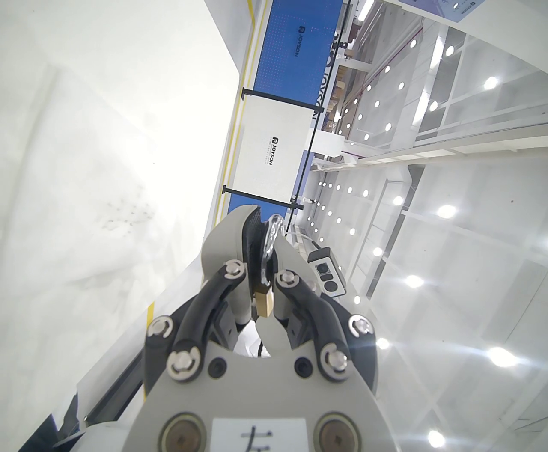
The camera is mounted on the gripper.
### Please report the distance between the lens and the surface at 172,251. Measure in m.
0.492 m.

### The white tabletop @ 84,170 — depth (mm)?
201 mm.

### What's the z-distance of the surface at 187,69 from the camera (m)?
0.322 m.

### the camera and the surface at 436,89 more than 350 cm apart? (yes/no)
Yes.

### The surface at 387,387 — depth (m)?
5.633 m.

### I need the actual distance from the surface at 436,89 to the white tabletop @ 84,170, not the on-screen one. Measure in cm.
849.0 cm.

